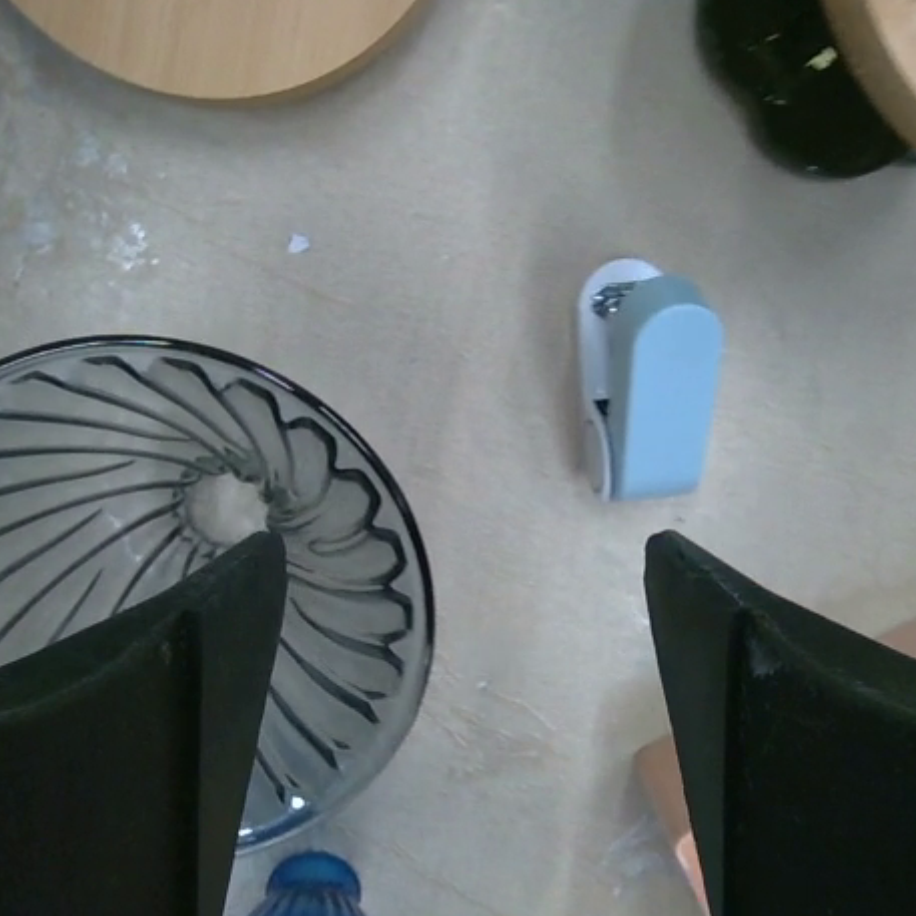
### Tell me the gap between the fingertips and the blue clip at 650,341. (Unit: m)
0.067 m, roughly.

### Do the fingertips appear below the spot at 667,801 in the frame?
No.

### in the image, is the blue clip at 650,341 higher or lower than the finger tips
In the image, the blue clip at 650,341 appears higher than the finger tips.

